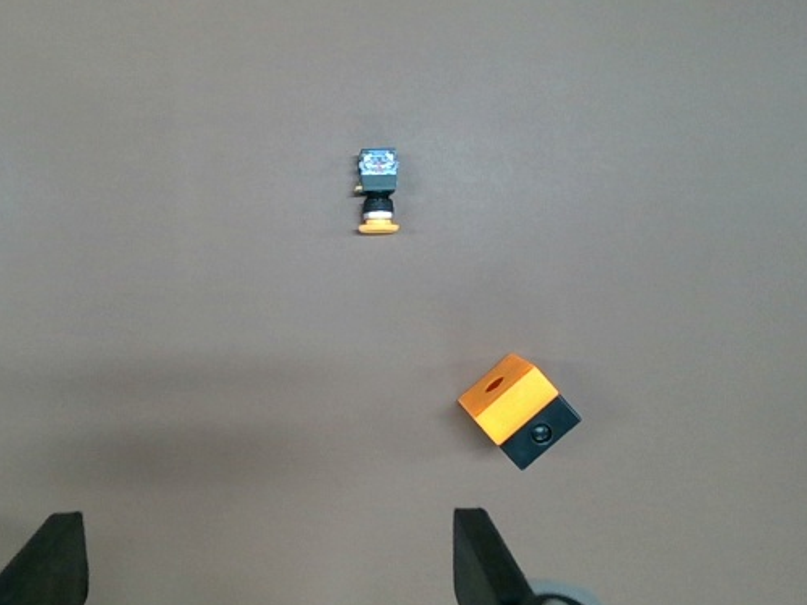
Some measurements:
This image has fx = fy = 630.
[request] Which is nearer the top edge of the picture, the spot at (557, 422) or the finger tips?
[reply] the spot at (557, 422)
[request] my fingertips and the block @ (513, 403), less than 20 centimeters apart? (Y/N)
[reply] N
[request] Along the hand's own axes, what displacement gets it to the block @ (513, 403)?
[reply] 19.2 centimeters to the right; 8.1 centimeters down; 37.7 centimeters forward
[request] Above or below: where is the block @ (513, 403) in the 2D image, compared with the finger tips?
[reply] above
